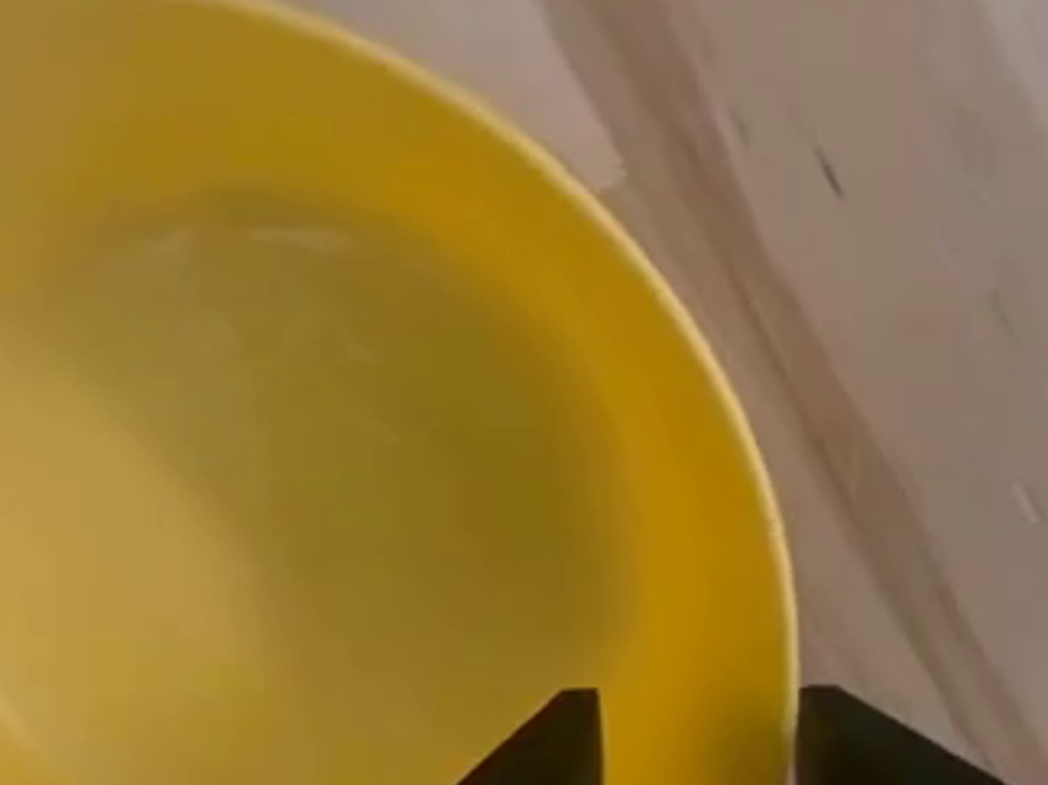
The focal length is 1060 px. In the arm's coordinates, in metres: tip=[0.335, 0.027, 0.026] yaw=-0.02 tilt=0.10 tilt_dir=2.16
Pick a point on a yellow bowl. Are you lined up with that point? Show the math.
Yellow bowl: pixel (69, 608)
Going straight down, the gripper lands at: (711, 712)
Offset right in the picture: about -0.080 m
Offset up in the picture: about 0.004 m
Picture right, in the arm's axes = (cos(yaw), sin(yaw)) = (cos(-0.02), sin(-0.02)) = (1.000, -0.020)
Picture up, in the arm's axes = (-sin(yaw), cos(yaw)) = (0.020, 1.000)
Move = offset right * picture right + offset up * picture up = -0.080 * (1.000, -0.020) + 0.004 * (0.020, 1.000) = (-0.080, 0.006) m
New position = tip + move = (0.335, 0.027) + (-0.080, 0.006) = (0.255, 0.033) m
Length of the move = sqrt((-0.080)^2 + 0.006^2) = 0.080 m
Lined up (within 0.02 m)? 0.080 >= 0.02, so no
